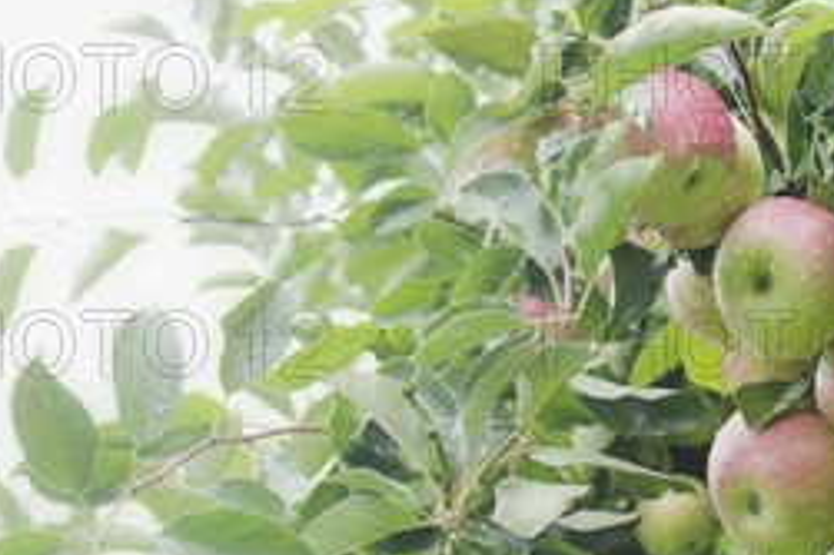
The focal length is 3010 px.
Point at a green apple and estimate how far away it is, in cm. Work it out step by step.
Location: (789, 280)
Endpoints: (785, 363), (789, 197)
Apparent span = √((789 - 785)² + (363 - 197)²) = 166 px
Physical span ≈ 7.0 cm
Distance from the camera = focal length × physical span / apparent span = 3010 × 7.0 / 166 = 126.9 cm
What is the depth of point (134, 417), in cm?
132.2
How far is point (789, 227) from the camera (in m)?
1.272
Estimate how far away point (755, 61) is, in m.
1.332
